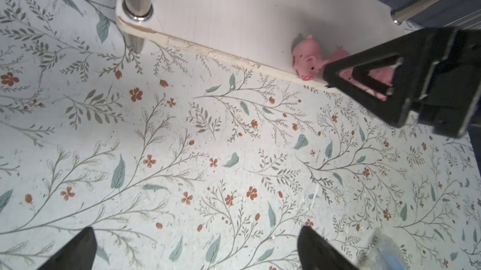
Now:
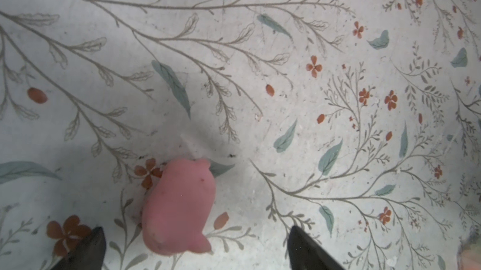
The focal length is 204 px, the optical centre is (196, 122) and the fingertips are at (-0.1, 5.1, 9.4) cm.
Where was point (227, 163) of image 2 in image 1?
out of view
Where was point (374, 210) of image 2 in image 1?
out of view
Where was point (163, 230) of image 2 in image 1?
out of view
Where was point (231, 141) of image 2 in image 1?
[139, 268]
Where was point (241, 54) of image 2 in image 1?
[136, 213]
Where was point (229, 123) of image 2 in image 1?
[135, 257]
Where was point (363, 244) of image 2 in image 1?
out of view
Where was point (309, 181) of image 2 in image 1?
out of view
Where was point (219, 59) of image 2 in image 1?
[122, 222]
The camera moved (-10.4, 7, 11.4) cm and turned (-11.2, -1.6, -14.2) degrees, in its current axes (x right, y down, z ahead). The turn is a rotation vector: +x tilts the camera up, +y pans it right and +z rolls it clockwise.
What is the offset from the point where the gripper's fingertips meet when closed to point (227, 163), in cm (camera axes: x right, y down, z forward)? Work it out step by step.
Match in image 1: out of view, so can't triangulate
Depth ≈ 12.7 cm
Right of the camera ≈ 1.9 cm
Down from the camera ≈ 2.4 cm
Offset = (right, down, depth) - fingertips = (1.9, 2.4, 12.7) - (-0.1, 5.1, 9.4) = (2.0, -2.7, 3.3) cm
Between the fingers? no
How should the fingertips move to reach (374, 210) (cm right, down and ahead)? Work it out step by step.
Match in image 1: out of view, so can't triangulate
Depth ≈ 17.7 cm
Right of the camera ≈ 15.5 cm
Down from the camera ≈ 7.2 cm
Offset = (right, down, depth) - fingertips = (15.5, 7.2, 17.7) - (-0.1, 5.1, 9.4) = (15.6, 2.1, 8.3) cm
Between the fingers? no
